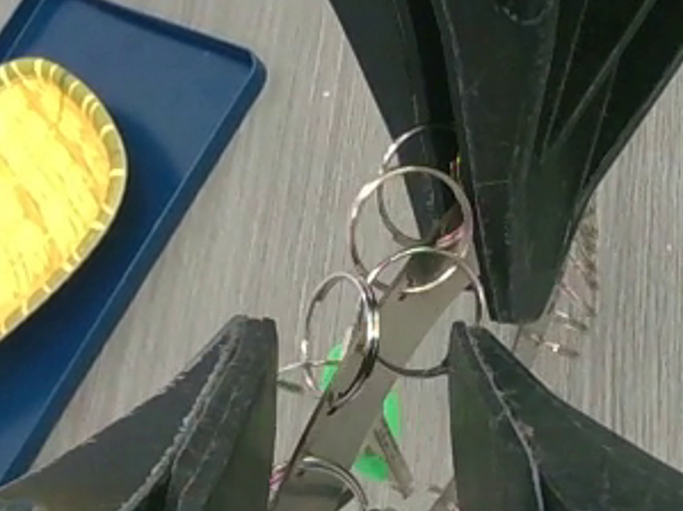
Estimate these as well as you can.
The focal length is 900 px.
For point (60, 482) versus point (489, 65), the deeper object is point (489, 65).
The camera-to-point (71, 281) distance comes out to 51.8 cm.
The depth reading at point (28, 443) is 48.0 cm.
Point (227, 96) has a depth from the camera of 51.9 cm.
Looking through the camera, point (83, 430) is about 48.0 cm away.
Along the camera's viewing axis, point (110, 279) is 50.6 cm out.
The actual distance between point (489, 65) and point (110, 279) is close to 40.7 cm.
